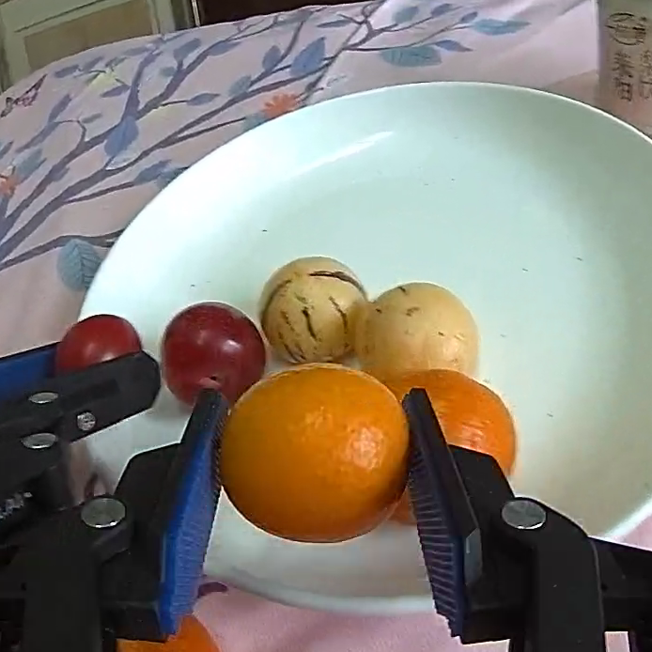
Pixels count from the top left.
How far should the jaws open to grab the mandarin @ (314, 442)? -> 3.3 centimetres.
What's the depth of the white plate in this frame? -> 21.8 centimetres.
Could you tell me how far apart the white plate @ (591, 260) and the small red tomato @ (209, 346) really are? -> 15.3 centimetres.
